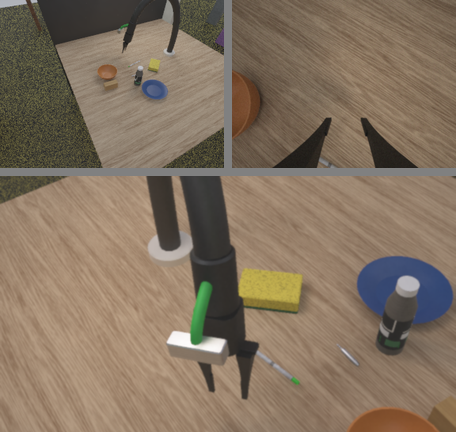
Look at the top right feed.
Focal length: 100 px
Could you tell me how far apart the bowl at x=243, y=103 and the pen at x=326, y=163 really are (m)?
I get 0.223 metres.
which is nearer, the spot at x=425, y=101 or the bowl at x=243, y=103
Looks like the spot at x=425, y=101.
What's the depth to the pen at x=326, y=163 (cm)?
Maybe 19.0 centimetres.
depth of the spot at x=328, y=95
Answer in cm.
Around 20.4 centimetres.
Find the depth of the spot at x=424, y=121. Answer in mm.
Its depth is about 181 millimetres.
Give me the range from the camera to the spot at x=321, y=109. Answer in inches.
Close to 8.0 inches.
